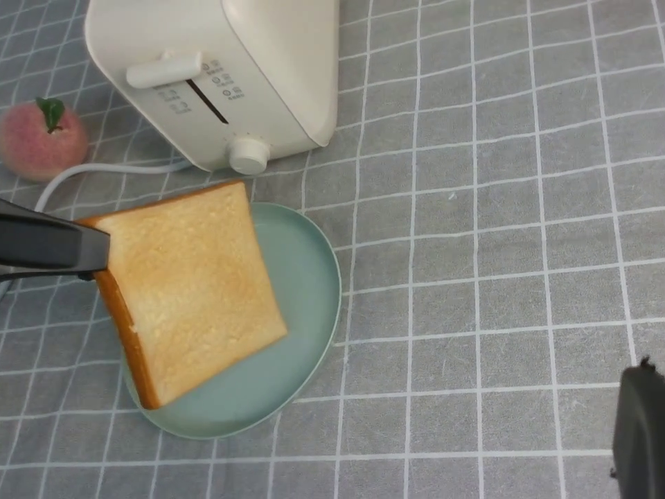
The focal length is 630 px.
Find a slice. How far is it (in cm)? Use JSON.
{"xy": [185, 286], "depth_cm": 37.2}
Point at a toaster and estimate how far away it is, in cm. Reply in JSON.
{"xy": [222, 64], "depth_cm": 42.3}
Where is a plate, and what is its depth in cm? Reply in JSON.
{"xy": [240, 397], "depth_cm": 46.5}
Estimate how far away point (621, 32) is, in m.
0.496
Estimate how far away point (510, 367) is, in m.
0.412
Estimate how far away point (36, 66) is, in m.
0.747
